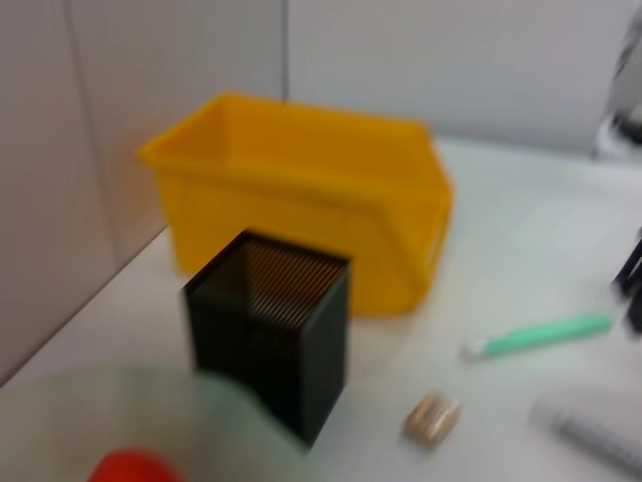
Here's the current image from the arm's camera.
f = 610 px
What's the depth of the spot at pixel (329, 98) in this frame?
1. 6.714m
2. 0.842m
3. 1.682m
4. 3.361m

2

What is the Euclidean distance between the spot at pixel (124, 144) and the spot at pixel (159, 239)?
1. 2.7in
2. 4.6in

2

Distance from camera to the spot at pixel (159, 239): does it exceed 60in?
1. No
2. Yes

1

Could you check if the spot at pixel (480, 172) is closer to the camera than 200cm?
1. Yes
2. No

1

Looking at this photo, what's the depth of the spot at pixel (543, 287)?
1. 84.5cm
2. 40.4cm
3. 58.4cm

3

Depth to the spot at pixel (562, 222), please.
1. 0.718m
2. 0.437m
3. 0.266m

1

